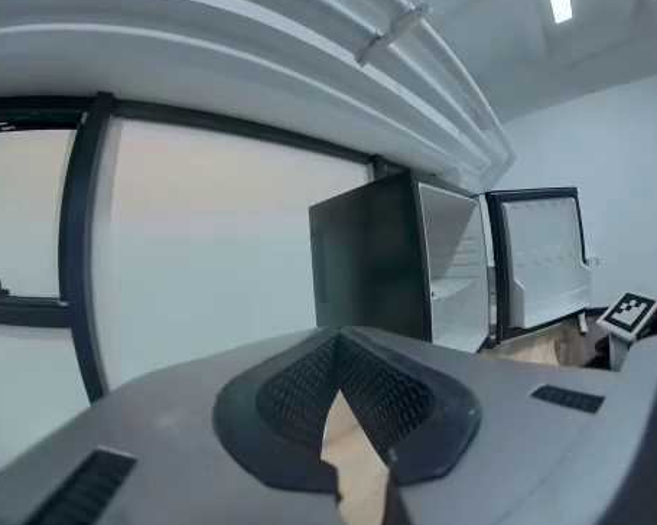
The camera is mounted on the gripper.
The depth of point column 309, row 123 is 101.1 cm.
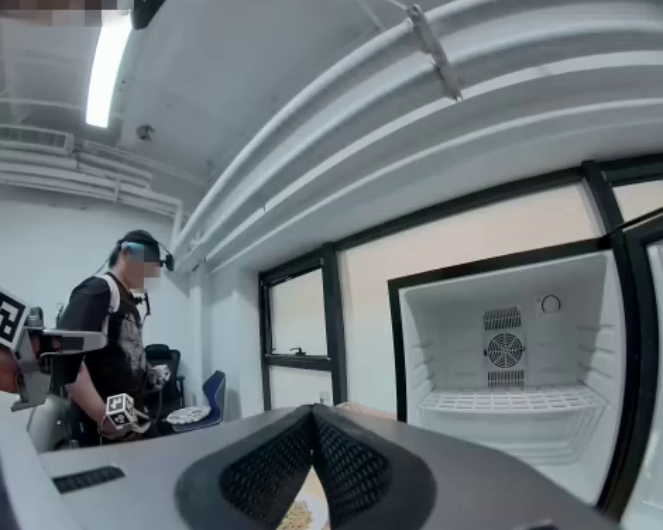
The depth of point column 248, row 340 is 181.7 cm.
